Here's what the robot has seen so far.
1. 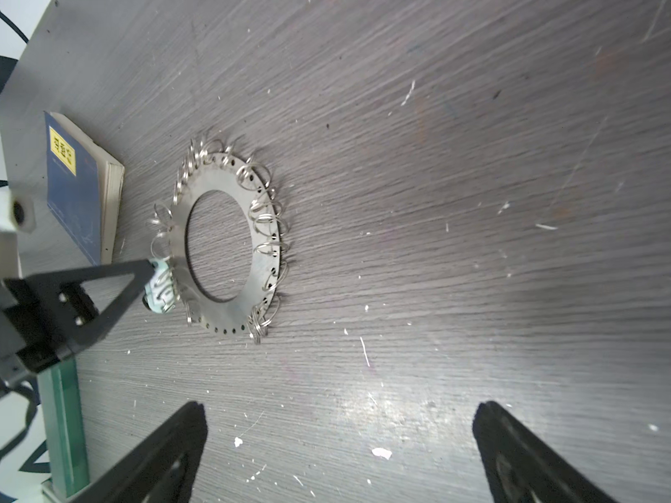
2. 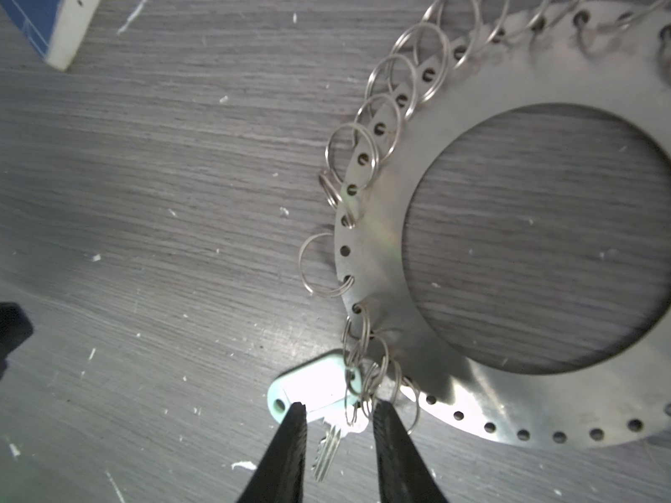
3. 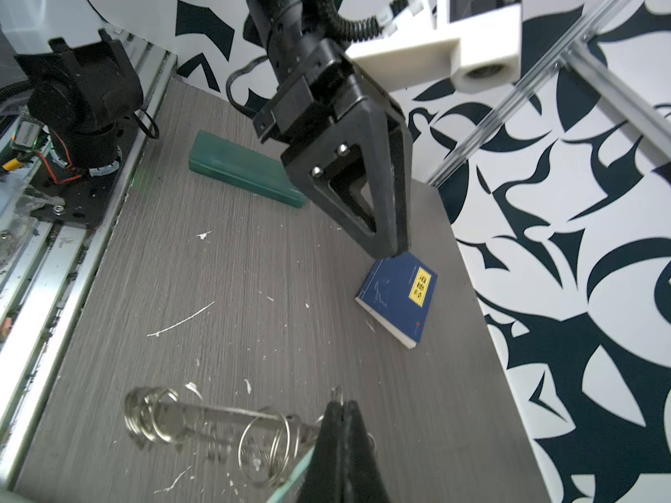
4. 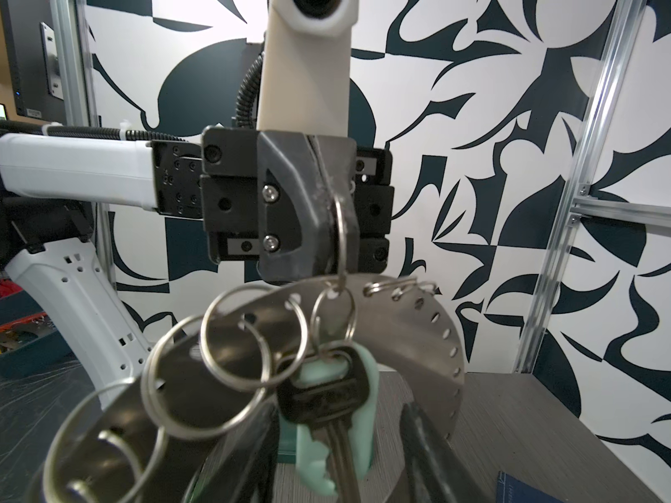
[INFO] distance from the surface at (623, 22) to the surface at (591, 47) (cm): 5.5
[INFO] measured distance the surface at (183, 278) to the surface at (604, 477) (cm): 86.1
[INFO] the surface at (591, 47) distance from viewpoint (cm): 57.1
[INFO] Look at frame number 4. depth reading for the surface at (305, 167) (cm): 10.3
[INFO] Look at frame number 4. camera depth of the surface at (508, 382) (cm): 64.9
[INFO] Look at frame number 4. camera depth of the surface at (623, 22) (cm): 54.5
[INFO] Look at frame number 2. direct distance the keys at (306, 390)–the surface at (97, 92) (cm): 17.4
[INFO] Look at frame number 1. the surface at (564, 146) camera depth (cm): 11.3
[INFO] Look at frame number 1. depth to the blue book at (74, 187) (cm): 35.4
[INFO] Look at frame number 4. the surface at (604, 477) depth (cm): 45.1
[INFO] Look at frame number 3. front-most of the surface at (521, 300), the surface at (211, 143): surface at (211, 143)
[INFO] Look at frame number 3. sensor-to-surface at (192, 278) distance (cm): 37.4
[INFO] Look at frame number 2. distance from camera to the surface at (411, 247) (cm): 11.0
